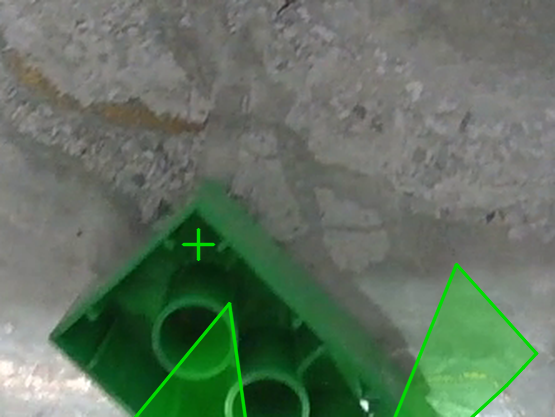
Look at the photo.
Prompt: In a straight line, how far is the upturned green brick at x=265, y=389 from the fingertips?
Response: 0.5 inches.

